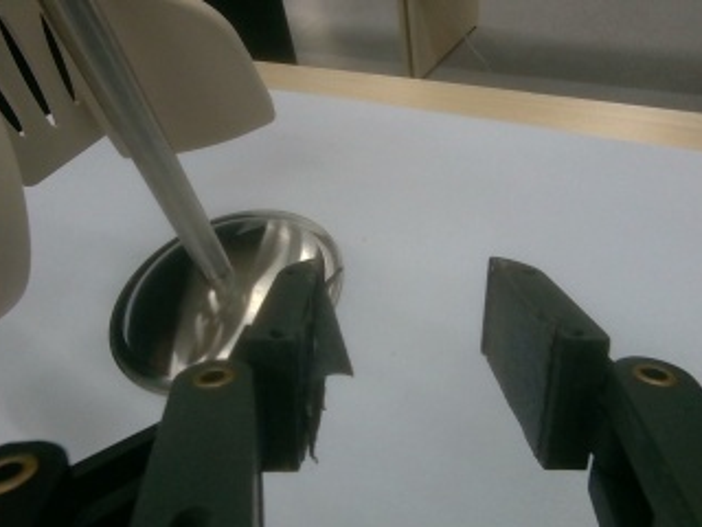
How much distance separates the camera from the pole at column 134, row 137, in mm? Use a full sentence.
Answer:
From where the picture was taken, the pole at column 134, row 137 is about 220 mm away.
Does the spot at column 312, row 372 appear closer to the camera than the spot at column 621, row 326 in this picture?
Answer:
Yes
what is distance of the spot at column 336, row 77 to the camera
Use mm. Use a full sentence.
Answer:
The range from the camera to the spot at column 336, row 77 is 534 mm.
